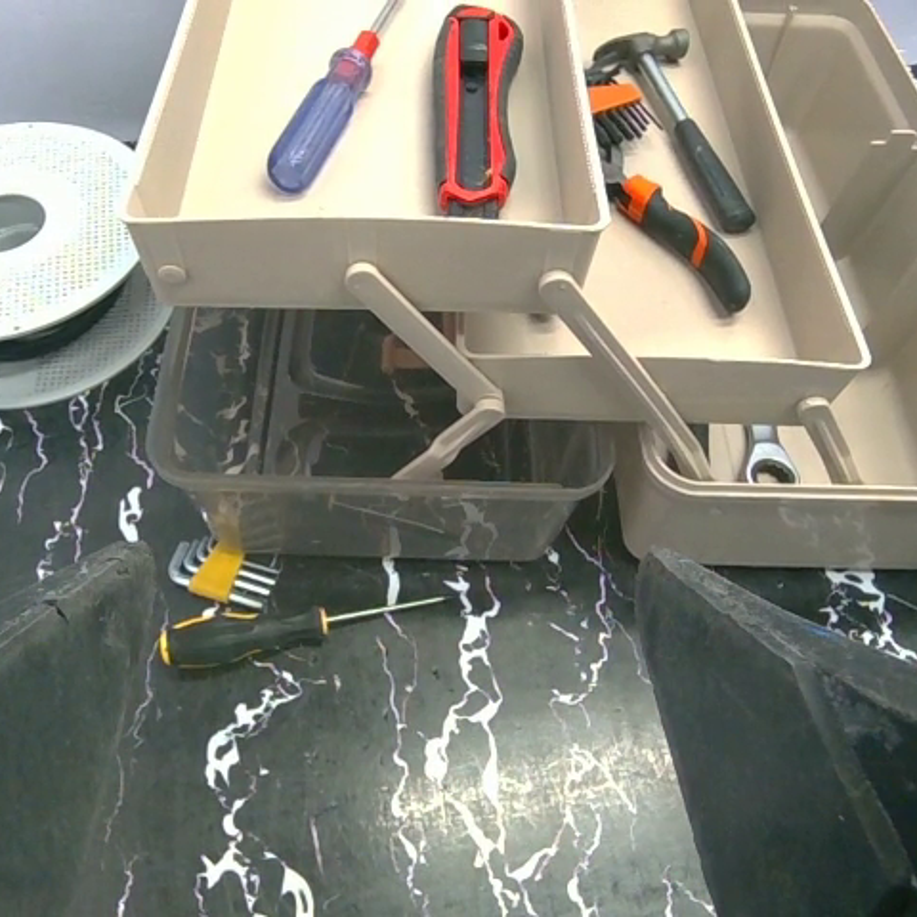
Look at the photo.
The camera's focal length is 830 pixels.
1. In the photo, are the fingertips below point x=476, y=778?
no
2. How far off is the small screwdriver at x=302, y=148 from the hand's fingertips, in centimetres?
24.8
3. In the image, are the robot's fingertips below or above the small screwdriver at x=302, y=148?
below
